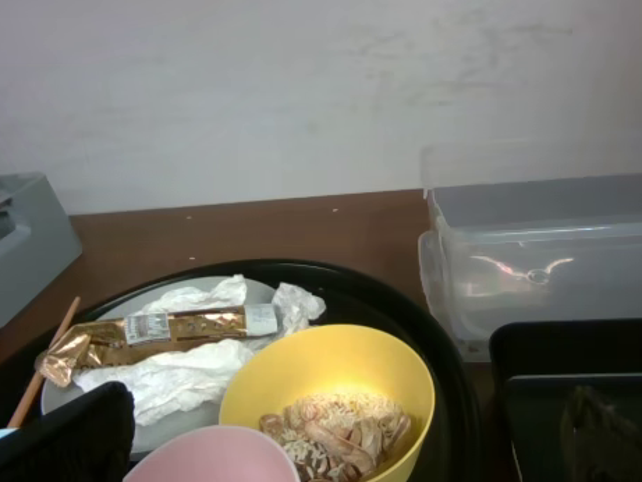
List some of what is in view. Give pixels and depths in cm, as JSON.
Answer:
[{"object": "white wall", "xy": [321, 88], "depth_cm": 56.7}]

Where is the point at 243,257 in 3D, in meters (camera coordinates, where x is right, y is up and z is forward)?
(-0.087, -0.018, 0.515)

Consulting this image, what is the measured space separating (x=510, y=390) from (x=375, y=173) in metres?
0.374

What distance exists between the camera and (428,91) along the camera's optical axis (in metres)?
0.556

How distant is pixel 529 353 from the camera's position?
29.7 cm

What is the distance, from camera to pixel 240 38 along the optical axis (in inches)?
21.61

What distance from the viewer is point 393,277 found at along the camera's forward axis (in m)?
0.438

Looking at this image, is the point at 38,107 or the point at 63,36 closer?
the point at 63,36

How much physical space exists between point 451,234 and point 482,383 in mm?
108

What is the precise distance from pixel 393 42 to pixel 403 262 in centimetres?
26.9

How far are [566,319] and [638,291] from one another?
50mm

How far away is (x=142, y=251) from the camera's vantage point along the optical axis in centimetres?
55.8

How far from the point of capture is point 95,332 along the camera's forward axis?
355 mm

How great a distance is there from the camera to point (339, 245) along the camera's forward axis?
0.508 metres

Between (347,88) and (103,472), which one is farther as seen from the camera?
(347,88)

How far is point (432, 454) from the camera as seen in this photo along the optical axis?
0.261 m

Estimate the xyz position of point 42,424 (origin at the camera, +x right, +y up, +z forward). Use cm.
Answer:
(-4.5, -2.9, 7.4)

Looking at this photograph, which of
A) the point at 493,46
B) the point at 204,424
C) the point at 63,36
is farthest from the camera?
the point at 63,36
